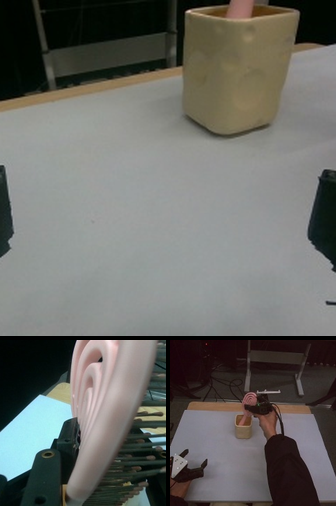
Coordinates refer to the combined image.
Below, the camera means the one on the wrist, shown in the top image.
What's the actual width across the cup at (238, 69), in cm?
9.7 centimeters

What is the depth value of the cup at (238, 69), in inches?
10.4 inches

